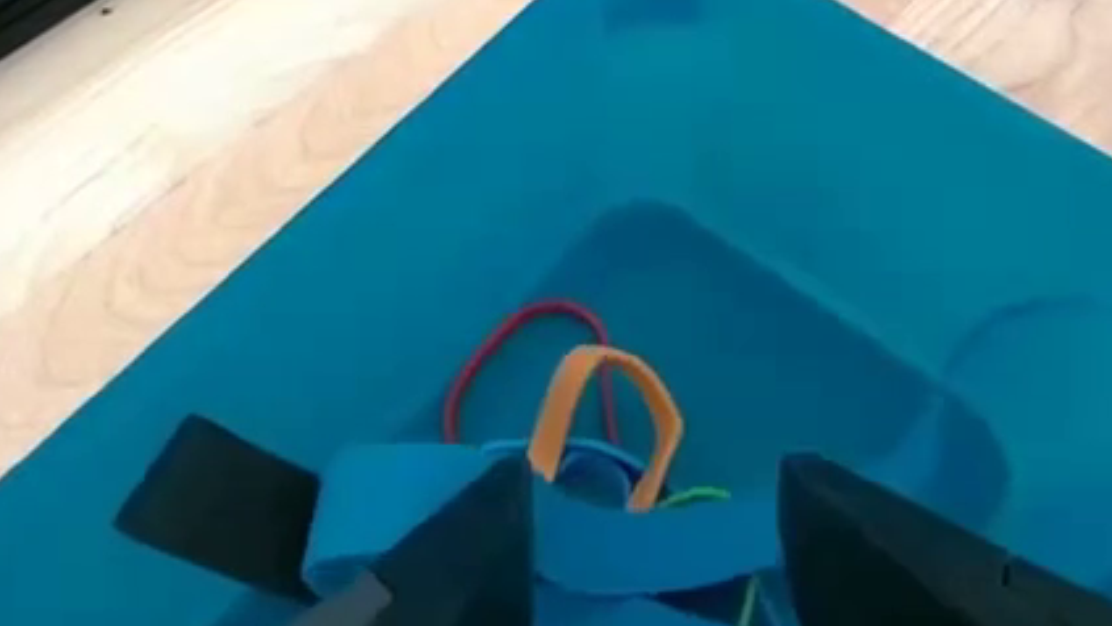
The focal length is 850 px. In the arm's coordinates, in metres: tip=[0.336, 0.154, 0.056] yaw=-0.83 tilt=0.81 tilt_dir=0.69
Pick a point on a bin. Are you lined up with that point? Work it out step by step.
Bin: pixel (1092, 164)
Spot straight below the gripper: (610, 573)
Gap right in the picture ≈ 0.069 m
Gap up in the picture ≈ 0.048 m
Picture right, in the arm's axes = (cos(yaw), sin(yaw)) = (cos(-0.83), sin(-0.83)) = (0.675, -0.738)
Picture up, in the arm's axes = (-sin(yaw), cos(yaw)) = (0.738, 0.675)
Move = gap right · picture right + gap up · picture up = 0.069 · (0.675, -0.738) + 0.048 · (0.738, 0.675) = (0.082, -0.019) m
Goal = tip + move = (0.336, 0.154) + (0.082, -0.019) = (0.418, 0.135) m
Length of the move = √(0.082² + (-0.019)²) = 0.084 m
Lined up (within 0.02 m)? 0.084 ≥ 0.02, so no
